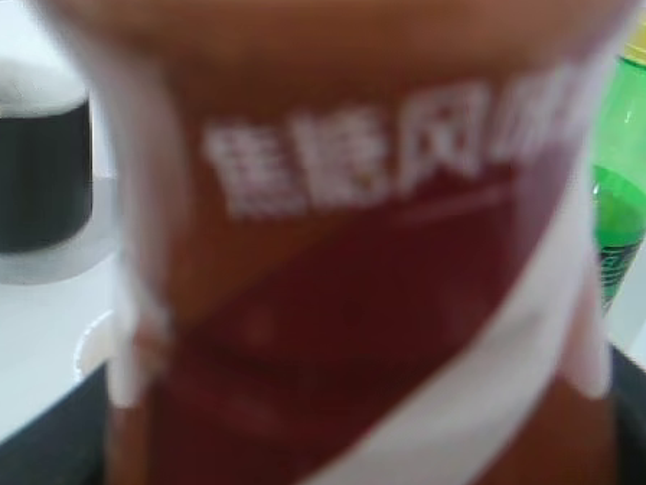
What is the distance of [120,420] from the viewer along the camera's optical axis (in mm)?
88

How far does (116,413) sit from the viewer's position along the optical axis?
0.293 ft

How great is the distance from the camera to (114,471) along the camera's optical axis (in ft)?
0.276

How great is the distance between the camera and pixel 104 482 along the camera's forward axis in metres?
0.083

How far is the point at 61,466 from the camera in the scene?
78 millimetres

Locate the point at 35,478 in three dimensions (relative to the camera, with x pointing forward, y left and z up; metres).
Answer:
(0.076, 0.029, -0.024)

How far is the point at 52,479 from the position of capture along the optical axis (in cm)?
7.5

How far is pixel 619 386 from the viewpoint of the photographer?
0.089m

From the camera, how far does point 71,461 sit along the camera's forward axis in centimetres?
7.9

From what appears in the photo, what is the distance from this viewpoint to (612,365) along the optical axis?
96mm
